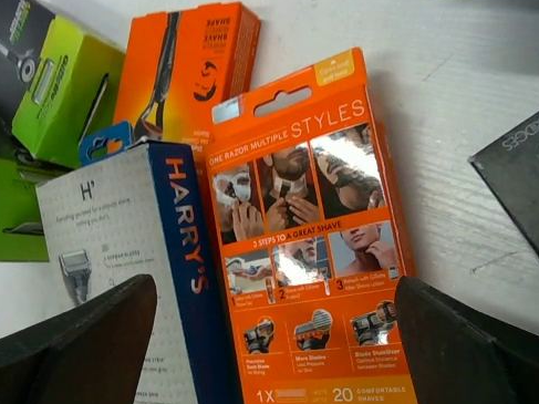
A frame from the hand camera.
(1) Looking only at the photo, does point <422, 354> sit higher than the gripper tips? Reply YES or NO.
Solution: NO.
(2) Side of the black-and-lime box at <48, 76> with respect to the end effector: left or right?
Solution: Left, no doubt.
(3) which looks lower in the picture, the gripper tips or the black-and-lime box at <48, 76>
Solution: The gripper tips are lower in the picture.
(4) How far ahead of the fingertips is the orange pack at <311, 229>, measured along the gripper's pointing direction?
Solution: Roughly 51 mm ahead of the tips.
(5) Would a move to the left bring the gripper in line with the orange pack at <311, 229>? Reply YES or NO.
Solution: NO
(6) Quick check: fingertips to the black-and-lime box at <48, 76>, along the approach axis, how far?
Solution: The black-and-lime box at <48, 76>: 206 mm.
